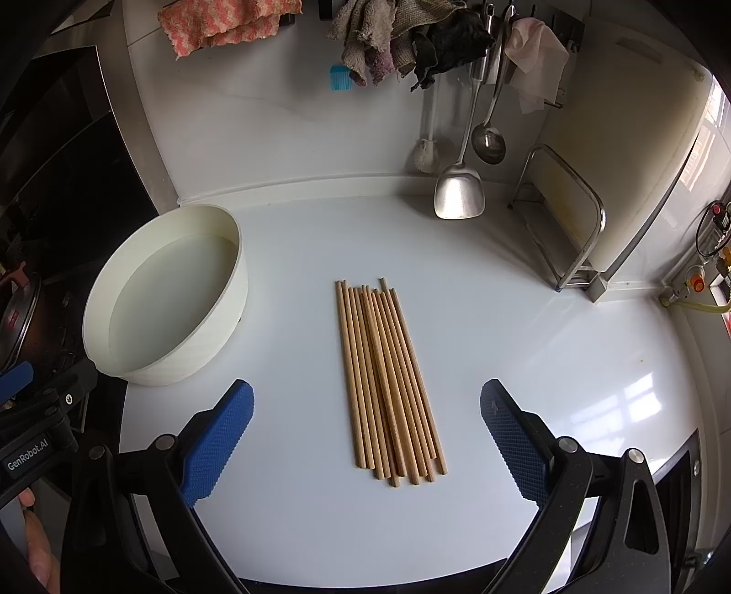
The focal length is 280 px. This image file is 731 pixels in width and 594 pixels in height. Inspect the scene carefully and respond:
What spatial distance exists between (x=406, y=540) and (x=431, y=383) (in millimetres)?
178

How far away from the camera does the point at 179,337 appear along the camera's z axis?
29.9cm

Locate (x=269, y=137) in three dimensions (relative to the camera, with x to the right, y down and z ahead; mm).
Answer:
(-159, -284, 378)

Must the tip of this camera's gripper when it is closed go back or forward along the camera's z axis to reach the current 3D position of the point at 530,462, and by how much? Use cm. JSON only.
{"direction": "back", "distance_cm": 6.4}

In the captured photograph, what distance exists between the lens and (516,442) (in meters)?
0.075

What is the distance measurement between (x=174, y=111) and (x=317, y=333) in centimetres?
43.7

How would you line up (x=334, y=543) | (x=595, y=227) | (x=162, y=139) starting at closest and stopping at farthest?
(x=334, y=543)
(x=595, y=227)
(x=162, y=139)

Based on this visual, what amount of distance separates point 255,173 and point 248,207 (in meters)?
0.070

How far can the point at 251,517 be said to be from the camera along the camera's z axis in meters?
0.216

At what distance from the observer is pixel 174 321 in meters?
0.311

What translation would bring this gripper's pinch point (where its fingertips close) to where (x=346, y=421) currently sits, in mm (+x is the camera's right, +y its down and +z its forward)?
(-22, 79, 151)

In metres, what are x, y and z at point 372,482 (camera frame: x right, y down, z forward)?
(0.006, 0.171, 0.245)

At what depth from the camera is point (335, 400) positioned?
11.49 inches

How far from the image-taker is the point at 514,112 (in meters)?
0.341

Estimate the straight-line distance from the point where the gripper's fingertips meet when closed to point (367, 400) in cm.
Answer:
16.8

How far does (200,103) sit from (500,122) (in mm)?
496

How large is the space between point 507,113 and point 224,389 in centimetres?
59.3

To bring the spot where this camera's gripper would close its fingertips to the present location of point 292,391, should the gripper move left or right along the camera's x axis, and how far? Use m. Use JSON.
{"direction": "left", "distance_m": 0.083}

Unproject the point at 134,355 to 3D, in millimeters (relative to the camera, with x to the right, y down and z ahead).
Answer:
(-314, 60, 280)

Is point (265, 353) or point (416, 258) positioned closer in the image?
point (265, 353)

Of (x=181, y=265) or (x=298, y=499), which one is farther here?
(x=181, y=265)

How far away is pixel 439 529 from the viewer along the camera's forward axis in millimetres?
214

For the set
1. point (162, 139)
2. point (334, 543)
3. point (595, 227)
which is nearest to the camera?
point (334, 543)

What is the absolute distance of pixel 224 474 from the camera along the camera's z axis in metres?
0.239

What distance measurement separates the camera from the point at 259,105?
325 mm

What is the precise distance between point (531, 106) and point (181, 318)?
0.585 meters

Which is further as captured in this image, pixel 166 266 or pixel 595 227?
pixel 166 266
